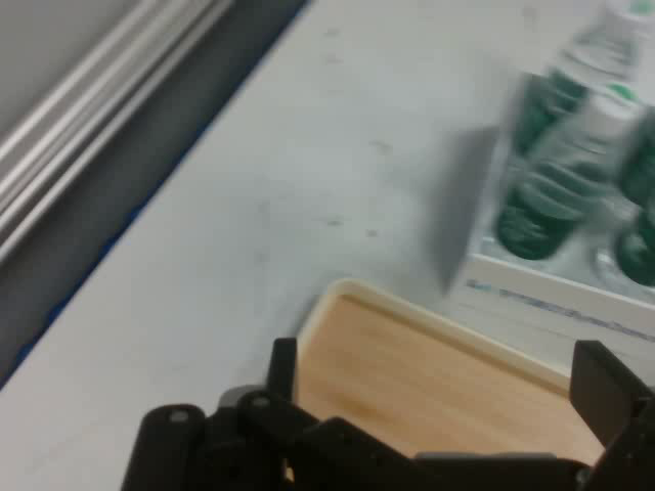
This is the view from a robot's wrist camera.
[request] How much distance lies between the bottles at (x=553, y=193) and pixel (x=227, y=143), point to point in centimetres? Number only.
[reply] 30.2
[request] Camera distance of pixel (x=180, y=182) in centimetres? Number only.
[reply] 56.9
[request] Is pixel (x=363, y=153) nearer than 40 cm to the camera or not?
[reply] No.
[request] From this vantage point, how far off is the bottles at (x=553, y=193) in centimetres? Number only.
[reply] 44.4
